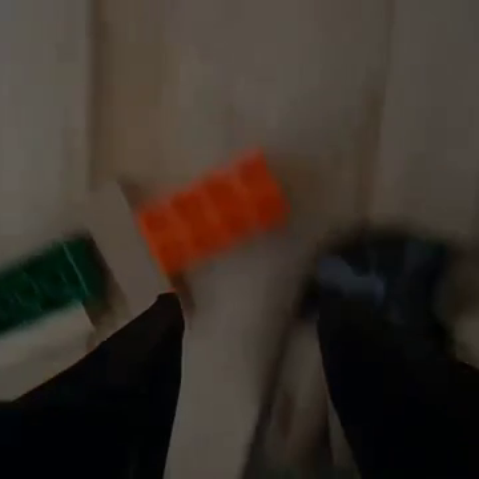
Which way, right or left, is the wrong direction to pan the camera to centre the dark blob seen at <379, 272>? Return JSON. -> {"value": "left"}
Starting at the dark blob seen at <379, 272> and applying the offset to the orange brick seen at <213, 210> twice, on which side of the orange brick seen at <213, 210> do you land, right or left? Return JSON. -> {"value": "left"}
